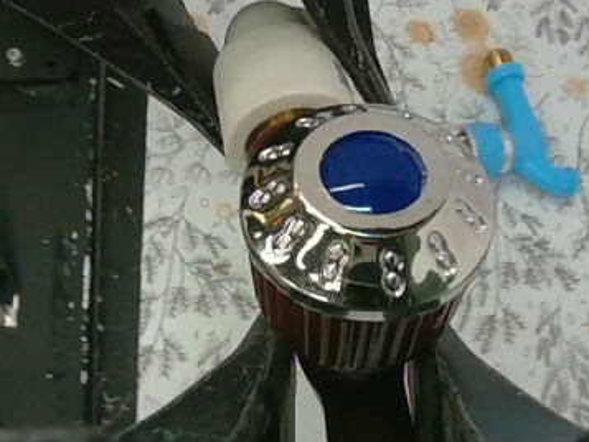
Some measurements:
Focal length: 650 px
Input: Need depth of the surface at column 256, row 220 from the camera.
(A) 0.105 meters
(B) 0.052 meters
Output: A
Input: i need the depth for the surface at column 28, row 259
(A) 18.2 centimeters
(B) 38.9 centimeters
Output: B
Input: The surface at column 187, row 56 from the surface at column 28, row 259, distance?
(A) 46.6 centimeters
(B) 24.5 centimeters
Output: B
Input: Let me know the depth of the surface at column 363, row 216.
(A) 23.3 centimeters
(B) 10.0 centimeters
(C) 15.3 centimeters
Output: B
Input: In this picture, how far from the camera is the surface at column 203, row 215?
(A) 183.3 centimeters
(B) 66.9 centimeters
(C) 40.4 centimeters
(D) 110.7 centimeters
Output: C
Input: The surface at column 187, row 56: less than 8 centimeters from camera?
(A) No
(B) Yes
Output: A
